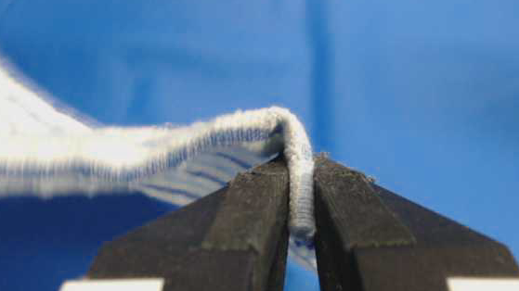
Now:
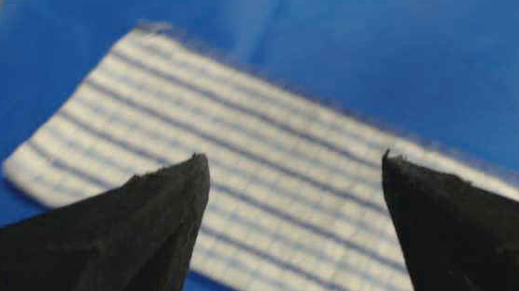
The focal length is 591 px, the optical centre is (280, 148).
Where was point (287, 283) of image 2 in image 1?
out of view
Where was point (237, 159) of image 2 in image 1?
out of view
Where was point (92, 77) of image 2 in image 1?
out of view
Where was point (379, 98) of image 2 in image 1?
out of view
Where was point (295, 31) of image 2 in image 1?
out of view
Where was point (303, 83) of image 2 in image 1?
out of view
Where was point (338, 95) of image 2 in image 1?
out of view
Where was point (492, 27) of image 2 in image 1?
out of view
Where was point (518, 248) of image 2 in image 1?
on the gripper
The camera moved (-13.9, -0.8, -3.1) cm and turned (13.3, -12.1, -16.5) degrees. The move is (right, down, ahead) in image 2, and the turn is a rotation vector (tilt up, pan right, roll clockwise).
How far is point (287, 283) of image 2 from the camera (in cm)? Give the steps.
In image 1: out of view, so can't triangulate
Depth ≈ 31.5 cm
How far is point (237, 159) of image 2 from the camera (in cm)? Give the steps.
In image 1: out of view, so can't triangulate
Depth ≈ 35.4 cm
